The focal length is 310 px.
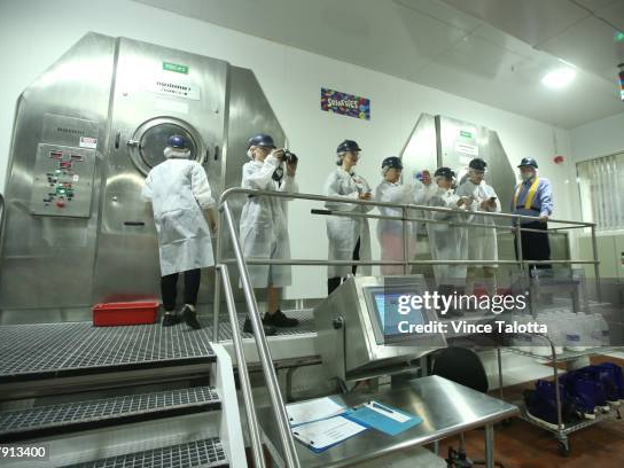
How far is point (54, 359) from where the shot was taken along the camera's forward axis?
1.36 m

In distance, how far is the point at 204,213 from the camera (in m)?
2.40

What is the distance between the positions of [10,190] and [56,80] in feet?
2.95

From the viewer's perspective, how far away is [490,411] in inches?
48.9

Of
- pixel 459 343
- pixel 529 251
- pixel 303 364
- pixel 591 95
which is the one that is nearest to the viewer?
pixel 303 364

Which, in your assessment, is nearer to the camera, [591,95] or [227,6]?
[227,6]

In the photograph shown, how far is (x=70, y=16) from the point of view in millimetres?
2535

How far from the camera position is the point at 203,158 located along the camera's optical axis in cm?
272

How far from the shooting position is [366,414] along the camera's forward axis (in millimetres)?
1256

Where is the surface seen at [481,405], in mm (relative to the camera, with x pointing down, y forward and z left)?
(744, 1309, -735)

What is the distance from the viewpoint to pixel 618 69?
112 inches

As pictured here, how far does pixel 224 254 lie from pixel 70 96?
168 centimetres

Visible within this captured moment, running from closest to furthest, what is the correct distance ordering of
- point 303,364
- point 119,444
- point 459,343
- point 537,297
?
point 119,444 → point 303,364 → point 459,343 → point 537,297

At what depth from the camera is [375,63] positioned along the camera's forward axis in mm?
3613

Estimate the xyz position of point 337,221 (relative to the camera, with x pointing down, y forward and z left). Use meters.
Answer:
(-0.10, 2.49, -0.21)

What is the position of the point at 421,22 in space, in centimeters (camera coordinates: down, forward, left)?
(-207, 297, -108)

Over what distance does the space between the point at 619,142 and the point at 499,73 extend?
2716 millimetres

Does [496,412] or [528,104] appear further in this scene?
[528,104]

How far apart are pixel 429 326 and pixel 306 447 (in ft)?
2.46

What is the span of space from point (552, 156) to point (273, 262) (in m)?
5.78

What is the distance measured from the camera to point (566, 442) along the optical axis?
195cm

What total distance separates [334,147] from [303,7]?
1.30 m

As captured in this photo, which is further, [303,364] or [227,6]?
[227,6]
